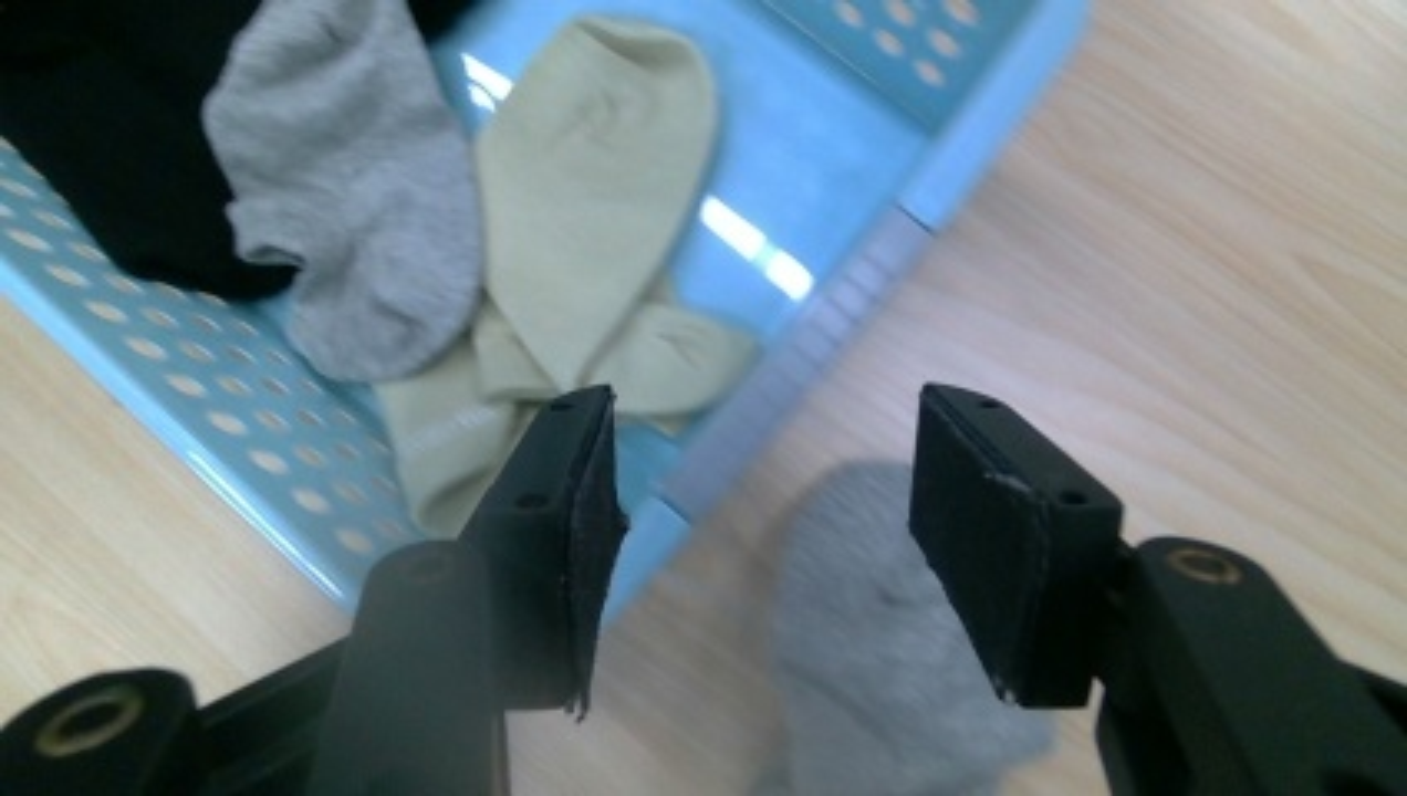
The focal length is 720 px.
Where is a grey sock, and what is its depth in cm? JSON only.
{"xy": [340, 140], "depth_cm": 23.5}
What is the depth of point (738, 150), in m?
0.24
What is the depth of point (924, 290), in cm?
23.4
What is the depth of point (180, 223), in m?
0.22
